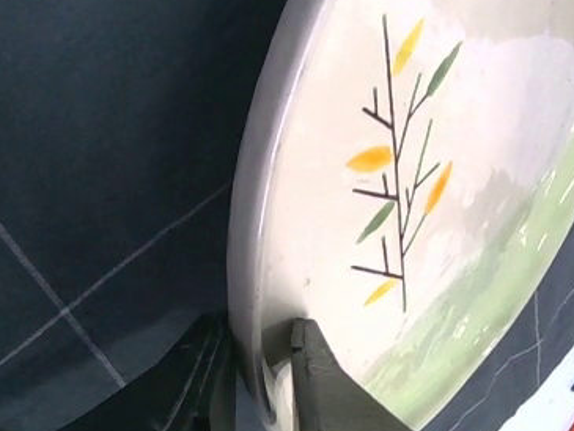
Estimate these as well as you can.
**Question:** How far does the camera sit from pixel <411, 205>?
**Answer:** 17 cm

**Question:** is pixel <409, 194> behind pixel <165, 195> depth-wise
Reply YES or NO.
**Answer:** YES

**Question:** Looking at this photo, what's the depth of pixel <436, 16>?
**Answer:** 15 cm

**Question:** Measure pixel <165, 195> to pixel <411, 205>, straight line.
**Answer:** 7 cm

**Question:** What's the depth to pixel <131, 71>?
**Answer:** 12 cm

